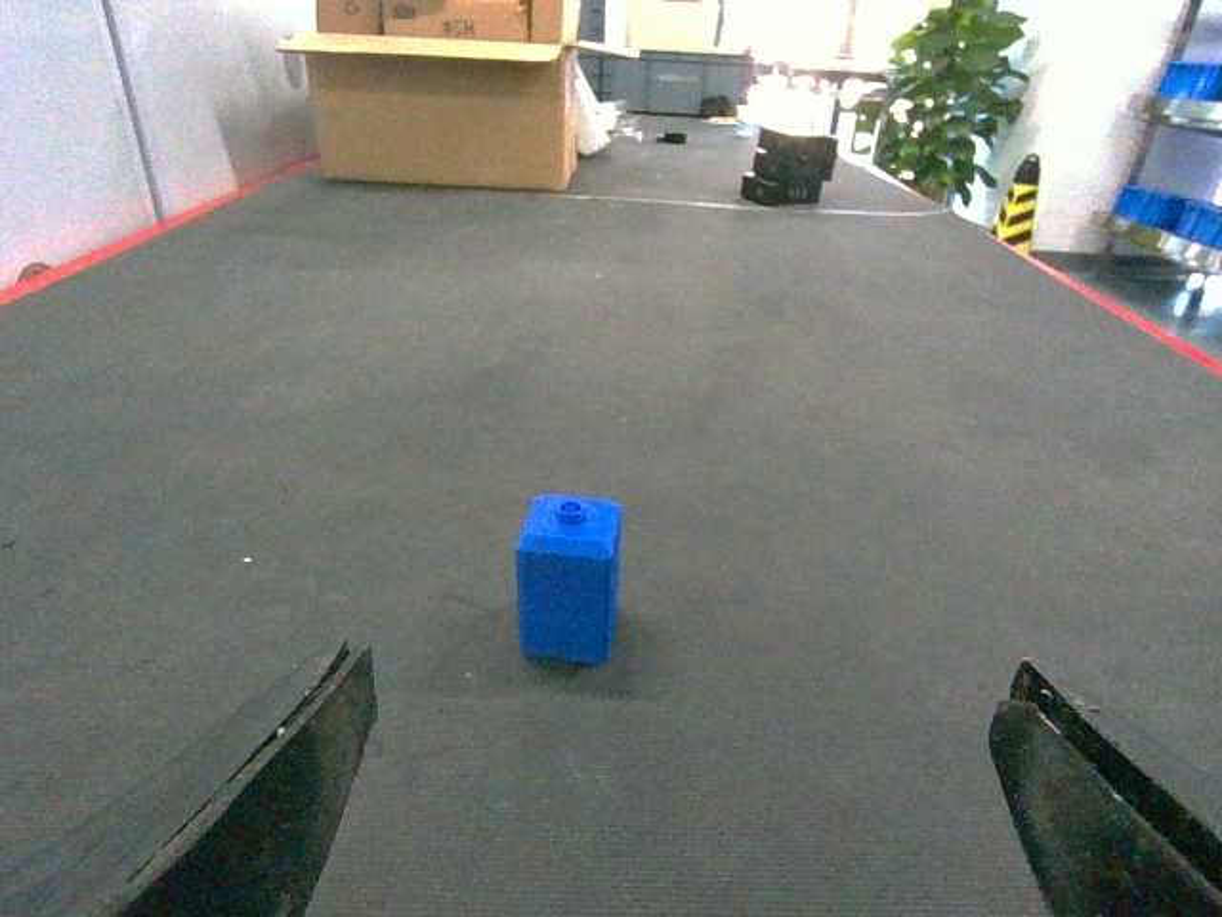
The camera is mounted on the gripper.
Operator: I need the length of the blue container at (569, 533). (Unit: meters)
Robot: 0.084 meters
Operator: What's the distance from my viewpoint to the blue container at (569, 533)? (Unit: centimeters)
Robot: 35.9 centimeters
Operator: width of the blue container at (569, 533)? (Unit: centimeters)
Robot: 4.7 centimeters
